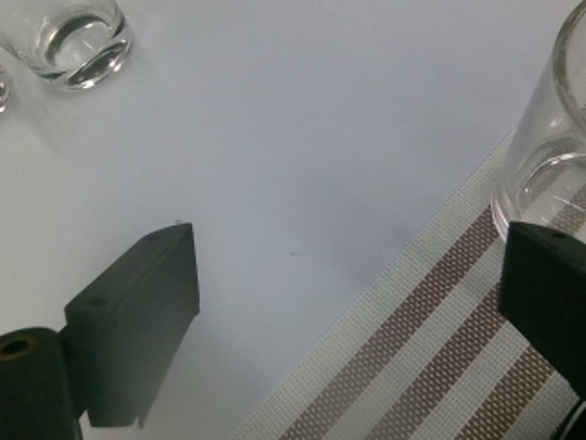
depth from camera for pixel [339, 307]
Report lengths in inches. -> Around 6.7 inches
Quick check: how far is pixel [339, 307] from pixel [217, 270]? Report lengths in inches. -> Around 2.3 inches
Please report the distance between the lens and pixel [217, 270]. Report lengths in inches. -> Around 7.4 inches
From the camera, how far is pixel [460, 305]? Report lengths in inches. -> Around 6.3 inches
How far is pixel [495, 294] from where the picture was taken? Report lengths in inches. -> Around 6.2 inches
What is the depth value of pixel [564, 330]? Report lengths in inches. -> Around 2.9 inches
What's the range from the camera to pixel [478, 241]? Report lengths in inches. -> Around 6.6 inches
